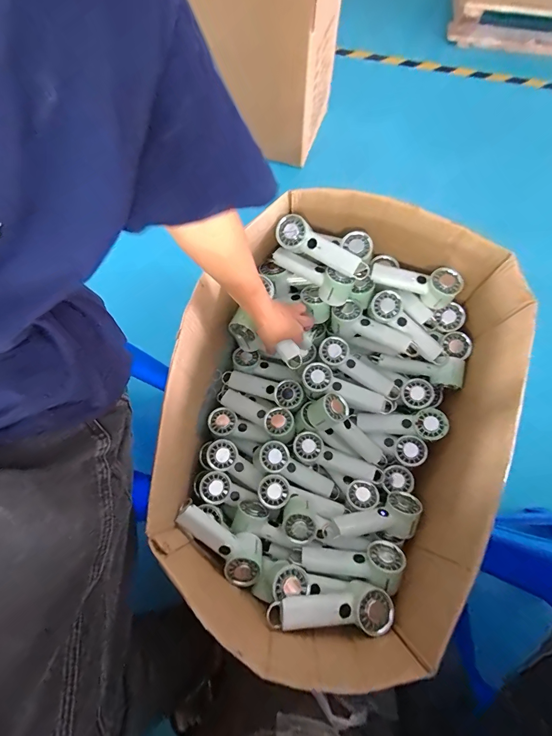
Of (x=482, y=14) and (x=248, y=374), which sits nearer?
(x=248, y=374)

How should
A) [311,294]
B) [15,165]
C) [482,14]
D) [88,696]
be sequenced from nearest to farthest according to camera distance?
[15,165]
[88,696]
[311,294]
[482,14]

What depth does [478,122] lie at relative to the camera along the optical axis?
166.8 centimetres

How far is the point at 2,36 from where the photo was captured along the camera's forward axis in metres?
0.159

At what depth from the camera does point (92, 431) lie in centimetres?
35.4

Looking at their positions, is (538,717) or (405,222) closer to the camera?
(538,717)

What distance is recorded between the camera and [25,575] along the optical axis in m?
0.303

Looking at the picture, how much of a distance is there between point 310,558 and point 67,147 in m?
0.668

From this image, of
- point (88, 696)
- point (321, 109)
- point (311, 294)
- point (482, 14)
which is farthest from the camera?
point (482, 14)

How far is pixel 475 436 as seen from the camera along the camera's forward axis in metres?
0.631

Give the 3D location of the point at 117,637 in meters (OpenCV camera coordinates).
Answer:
(-0.179, 0.306, 0.396)

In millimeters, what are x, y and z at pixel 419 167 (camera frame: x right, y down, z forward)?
(878, -1227, 2132)

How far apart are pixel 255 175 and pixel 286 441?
0.553 m

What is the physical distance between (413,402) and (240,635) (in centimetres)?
51.2

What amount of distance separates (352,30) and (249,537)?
8.022 ft

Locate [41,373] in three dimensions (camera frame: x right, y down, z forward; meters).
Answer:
(-0.220, 0.005, 0.327)

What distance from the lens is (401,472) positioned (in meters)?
0.726

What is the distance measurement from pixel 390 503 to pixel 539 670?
0.982ft

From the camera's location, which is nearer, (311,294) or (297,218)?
(297,218)

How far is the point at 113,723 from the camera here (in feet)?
1.222

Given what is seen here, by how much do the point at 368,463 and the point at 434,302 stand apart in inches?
14.18

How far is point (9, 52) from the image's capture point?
164mm

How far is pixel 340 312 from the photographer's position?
73.3 centimetres
